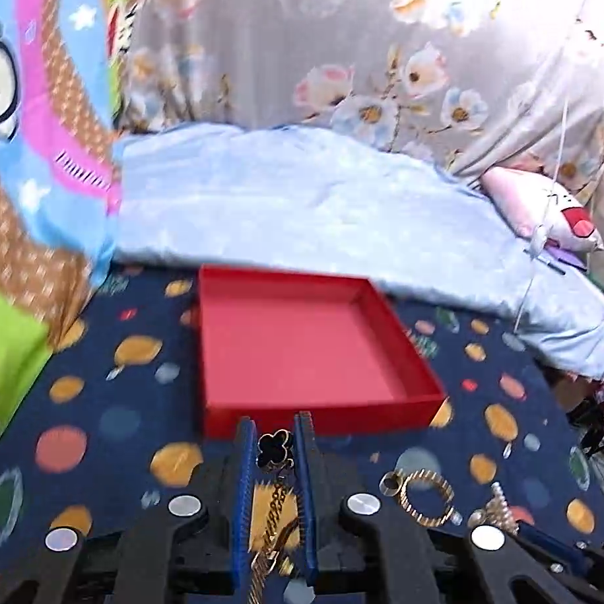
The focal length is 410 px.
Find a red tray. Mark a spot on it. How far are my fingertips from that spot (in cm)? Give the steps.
Where the fingertips would meet: at (272, 428), depth ≈ 13.1 cm
Red tray: at (307, 348), depth ≈ 49.2 cm
Ahead = object depth − fingertip depth = 49.2 − 13.1 = 36.1 cm
Right of the fingertips ≈ 4.1 cm
Down from the fingertips ≈ -0.2 cm
Straight-line distance = √(ahead² + right² + down²) = √(36.1² + 4.1² + (-0.2)²) = 36.3 cm
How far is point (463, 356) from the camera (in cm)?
54.0
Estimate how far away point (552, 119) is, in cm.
100.6
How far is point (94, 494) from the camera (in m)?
0.287
